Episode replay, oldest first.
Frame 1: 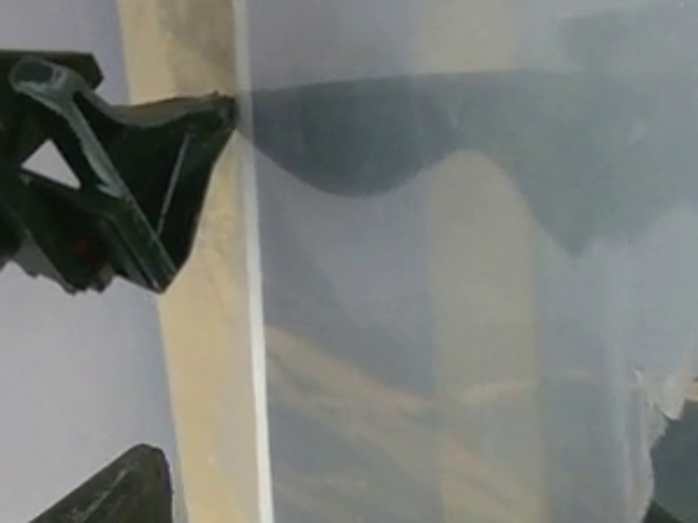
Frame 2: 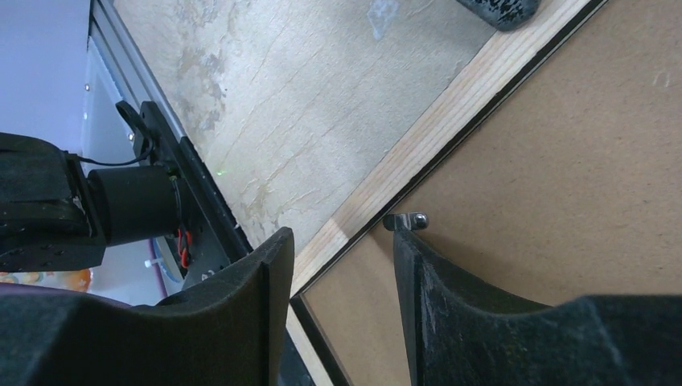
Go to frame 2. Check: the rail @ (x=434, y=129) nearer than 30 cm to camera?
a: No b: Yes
b
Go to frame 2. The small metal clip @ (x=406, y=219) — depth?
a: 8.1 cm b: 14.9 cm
b
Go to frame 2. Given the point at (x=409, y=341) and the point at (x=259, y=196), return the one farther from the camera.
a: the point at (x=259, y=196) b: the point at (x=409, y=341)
a
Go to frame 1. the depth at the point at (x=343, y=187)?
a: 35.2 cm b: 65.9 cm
a
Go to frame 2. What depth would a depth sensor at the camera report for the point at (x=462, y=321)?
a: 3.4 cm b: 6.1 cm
b
